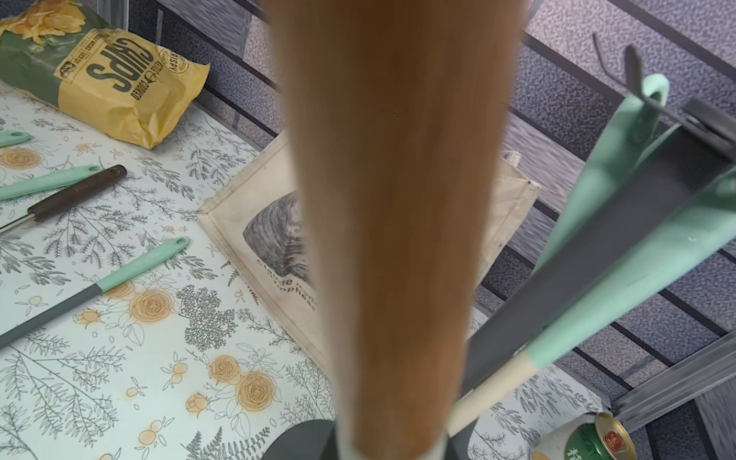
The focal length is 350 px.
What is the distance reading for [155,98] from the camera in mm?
565

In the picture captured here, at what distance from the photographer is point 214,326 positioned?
42.9cm

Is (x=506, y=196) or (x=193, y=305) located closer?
(x=506, y=196)

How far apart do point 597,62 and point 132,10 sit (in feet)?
2.766

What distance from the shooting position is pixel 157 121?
558 mm

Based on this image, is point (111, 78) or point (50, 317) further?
point (111, 78)

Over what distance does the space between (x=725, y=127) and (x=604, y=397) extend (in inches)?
28.20

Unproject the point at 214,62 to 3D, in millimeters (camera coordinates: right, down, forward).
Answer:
(-297, -305, 678)

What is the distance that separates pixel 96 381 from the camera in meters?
0.350

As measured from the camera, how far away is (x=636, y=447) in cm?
62.5

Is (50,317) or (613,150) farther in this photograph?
(50,317)

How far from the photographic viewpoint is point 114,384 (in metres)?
0.354

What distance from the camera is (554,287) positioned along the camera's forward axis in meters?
0.163

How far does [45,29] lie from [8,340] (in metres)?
0.422

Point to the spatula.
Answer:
(391, 163)

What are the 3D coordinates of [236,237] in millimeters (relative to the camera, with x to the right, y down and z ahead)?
(-181, 8, 496)

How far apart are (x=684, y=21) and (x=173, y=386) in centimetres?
69.9

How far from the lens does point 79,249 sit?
0.423 meters
